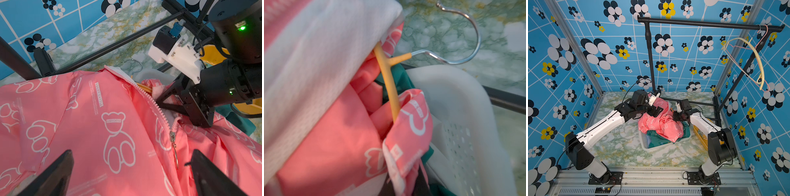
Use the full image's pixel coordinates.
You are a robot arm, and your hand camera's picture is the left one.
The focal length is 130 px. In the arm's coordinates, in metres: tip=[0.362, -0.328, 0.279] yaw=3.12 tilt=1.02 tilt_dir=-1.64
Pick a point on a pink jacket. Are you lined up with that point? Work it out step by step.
Pink jacket: pixel (97, 124)
Spot straight below the gripper: (124, 161)
Gap right in the picture: about -0.039 m
Gap up in the picture: about 0.044 m
Picture right, in the arm's axes = (cos(yaw), sin(yaw)) = (cos(3.12), sin(3.12)) = (-1.000, 0.022)
Picture up, in the arm's axes = (-sin(yaw), cos(yaw)) = (-0.022, -1.000)
Move = gap right * picture right + gap up * picture up = -0.039 * (-1.000, 0.022) + 0.044 * (-0.022, -1.000) = (0.038, -0.045) m
Goal = tip + move = (0.362, -0.328) + (0.038, -0.045) = (0.400, -0.373) m
Length of the move = sqrt(0.038^2 + (-0.045)^2) = 0.059 m
Lined up (within 0.02 m)? 0.059 >= 0.02, so no
